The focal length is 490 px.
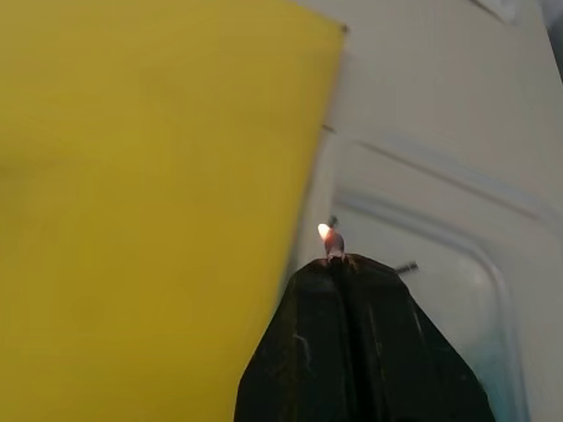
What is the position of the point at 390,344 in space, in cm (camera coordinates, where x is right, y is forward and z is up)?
(1.5, 6.6, -1.8)

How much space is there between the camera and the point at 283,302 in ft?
0.253

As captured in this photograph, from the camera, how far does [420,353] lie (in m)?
0.065

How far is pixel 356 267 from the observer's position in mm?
84

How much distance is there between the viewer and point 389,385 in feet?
0.198

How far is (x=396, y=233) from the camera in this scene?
0.275 metres

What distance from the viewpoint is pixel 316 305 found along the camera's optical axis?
7.4cm

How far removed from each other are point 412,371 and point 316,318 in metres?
0.016

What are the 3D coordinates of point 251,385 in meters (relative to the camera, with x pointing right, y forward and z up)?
(-0.004, 0.064, -0.023)

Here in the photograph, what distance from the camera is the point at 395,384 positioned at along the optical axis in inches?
2.38

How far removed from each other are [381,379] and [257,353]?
0.018 metres

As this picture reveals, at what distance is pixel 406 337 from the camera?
67 millimetres

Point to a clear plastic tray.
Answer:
(526, 337)

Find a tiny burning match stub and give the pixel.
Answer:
(328, 239)
